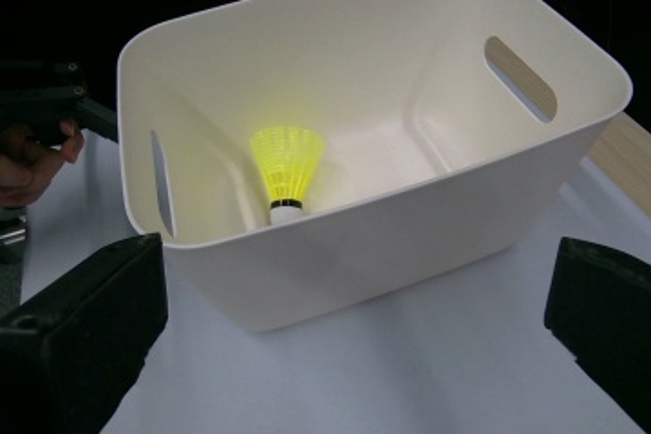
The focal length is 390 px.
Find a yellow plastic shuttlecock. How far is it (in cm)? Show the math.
Location: (288, 147)
Edges: (263, 178), (317, 163)
Apparent size = √((317 − 263)² + (178 − 163)²) = 56 px
Actual size ≈ 4.7 cm
Depth = focal length × actual size / apparent size = 390 × 4.7 / 56 = 32.7 cm
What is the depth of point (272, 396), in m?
0.266
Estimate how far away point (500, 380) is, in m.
0.261
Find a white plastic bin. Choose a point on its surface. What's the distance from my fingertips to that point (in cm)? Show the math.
Where the fingertips would meet: at (346, 239), depth ≈ 11.2 cm
White plastic bin: at (458, 94), depth ≈ 34.2 cm
Ahead = object depth − fingertip depth = 34.2 − 11.2 = 23.0 cm
Right of the fingertips ≈ 11.6 cm
Down from the fingertips ≈ -11.3 cm
Total distance = √(ahead² + right² + down²) = √(23.0² + 11.6² + (-11.3)²) = 28.1 cm
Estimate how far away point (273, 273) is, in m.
0.203
